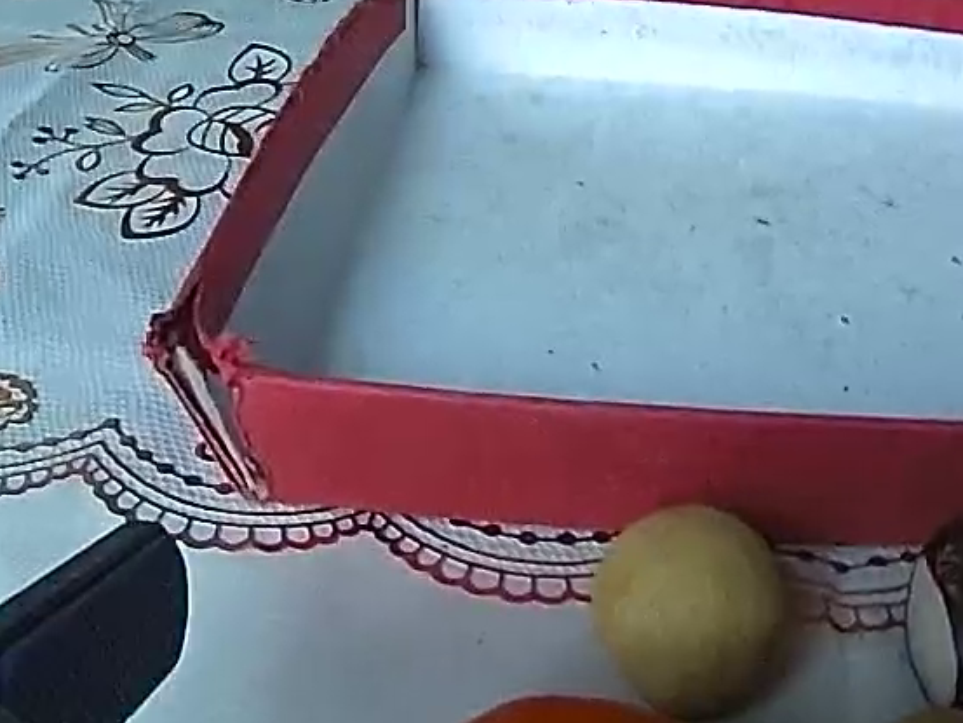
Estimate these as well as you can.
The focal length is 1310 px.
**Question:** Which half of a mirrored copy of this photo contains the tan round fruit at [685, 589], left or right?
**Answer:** left

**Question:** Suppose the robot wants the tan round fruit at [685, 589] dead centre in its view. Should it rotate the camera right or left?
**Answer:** right

